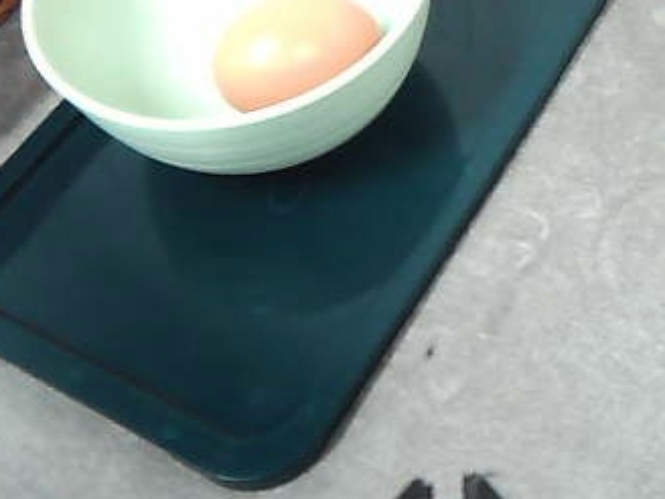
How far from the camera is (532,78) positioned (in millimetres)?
329

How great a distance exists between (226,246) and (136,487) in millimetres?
85

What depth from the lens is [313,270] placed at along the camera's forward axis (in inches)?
12.15

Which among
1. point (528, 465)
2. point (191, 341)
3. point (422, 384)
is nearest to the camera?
point (528, 465)

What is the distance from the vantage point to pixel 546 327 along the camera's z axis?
11.18 inches

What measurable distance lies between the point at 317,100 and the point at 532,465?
12.4 centimetres

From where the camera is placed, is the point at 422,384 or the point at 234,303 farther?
the point at 234,303

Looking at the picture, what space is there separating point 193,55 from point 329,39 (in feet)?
0.226

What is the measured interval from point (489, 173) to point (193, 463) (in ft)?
0.442

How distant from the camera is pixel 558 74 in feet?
1.088

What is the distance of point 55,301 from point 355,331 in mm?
105

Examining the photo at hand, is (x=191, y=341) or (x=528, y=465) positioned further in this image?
(x=191, y=341)

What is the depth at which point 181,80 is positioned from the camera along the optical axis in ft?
1.138

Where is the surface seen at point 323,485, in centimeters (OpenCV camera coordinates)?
(-0.3, 7.0, 27.2)

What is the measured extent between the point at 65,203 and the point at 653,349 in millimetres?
212

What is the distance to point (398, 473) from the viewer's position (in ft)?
0.883

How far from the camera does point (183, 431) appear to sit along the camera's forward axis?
281 millimetres

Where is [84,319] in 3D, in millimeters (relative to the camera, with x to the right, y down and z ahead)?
(-81, 23, 316)

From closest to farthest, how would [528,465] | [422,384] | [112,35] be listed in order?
[528,465] < [422,384] < [112,35]

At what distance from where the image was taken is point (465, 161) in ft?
1.048

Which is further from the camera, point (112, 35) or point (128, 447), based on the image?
point (112, 35)

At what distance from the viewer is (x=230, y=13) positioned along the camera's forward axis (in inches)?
14.13

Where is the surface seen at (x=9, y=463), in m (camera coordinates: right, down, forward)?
(-0.099, 0.067, 0.297)
